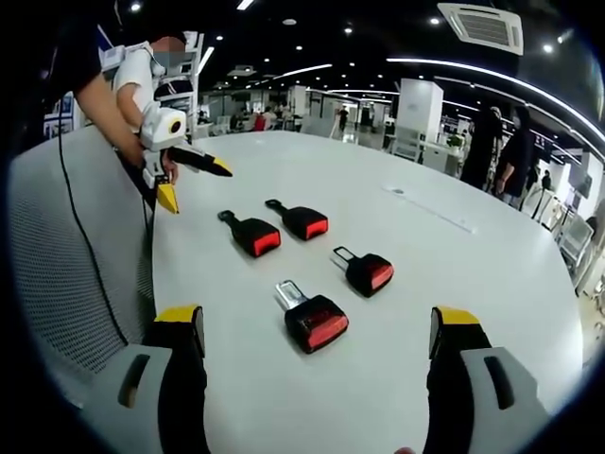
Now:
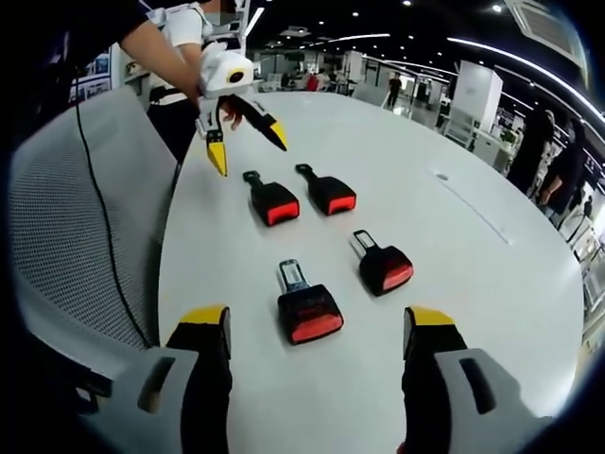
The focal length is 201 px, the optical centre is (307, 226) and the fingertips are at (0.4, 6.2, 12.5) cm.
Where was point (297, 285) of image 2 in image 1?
[297, 300]
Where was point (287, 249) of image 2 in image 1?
[278, 273]
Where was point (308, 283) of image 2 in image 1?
[307, 296]
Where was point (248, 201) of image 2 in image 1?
[229, 238]
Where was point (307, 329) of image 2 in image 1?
[320, 334]
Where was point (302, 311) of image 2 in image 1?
[311, 319]
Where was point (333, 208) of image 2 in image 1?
[310, 233]
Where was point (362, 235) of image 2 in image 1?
[341, 250]
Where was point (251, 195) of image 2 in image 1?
[232, 231]
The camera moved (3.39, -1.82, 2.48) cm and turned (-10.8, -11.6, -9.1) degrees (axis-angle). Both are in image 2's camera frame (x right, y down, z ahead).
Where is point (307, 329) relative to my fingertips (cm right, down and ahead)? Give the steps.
Same point in image 1: (320, 334)
Lens distortion: small
Without the rotation = (320, 334) rotated by (10.8, 11.6, 9.1) degrees = (345, 295)
Shift in x = 345 − 307 = 38 px
Pixels from centre = 345 − 307 = 38 px
Depth = (focal length × move right − pixels from centre × move ahead) / shift = (201 × 3.39 − 38 × 2.48) / 38 = (681.39 − 94.24) / 38 = 587.15 / 38 = 15.5 cm
Right of the camera ≈ 0.0 cm
Down from the camera ≈ 8.9 cm
Offset = (right, down, depth) − fingertips = (0.0, 8.9, 15.5) − (0.4, 6.2, 12.5) = (-0.4, 2.7, 3.0) cm
Between the fingers? no
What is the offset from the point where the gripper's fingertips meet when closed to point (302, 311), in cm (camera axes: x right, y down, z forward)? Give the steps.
Same point in image 1: (311, 319)
Lens distortion: small
Without the rotation = (311, 319) rotated by (10.8, 11.6, 9.1) degrees = (339, 280)
Shift in x = 339 − 302 = 37 px
Pixels from centre = 339 − 307 = 32 px
Depth = (focal length × move right − pixels from centre × move ahead) / shift = (201 × 3.39 − 32 × 2.48) / 37 = (681.39 − 79.36) / 37 = 602.03 / 37 = 16.3 cm
Right of the camera ≈ -0.5 cm
Down from the camera ≈ 7.4 cm
Offset = (right, down, depth) − fingertips = (-0.5, 7.4, 16.3) − (0.4, 6.2, 12.5) = (-0.9, 1.2, 3.8) cm
Between the fingers? no
